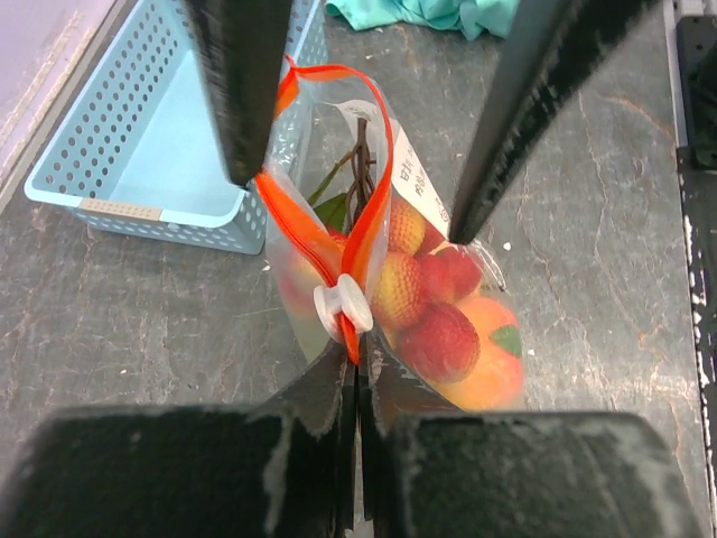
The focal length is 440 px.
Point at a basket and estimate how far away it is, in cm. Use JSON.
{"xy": [132, 161], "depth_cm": 49.1}
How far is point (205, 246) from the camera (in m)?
0.430
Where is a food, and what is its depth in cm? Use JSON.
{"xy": [399, 296], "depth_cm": 20.3}
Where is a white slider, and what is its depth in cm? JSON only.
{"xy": [344, 297], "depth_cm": 10.7}
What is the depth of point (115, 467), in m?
0.031
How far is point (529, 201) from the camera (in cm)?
41.4
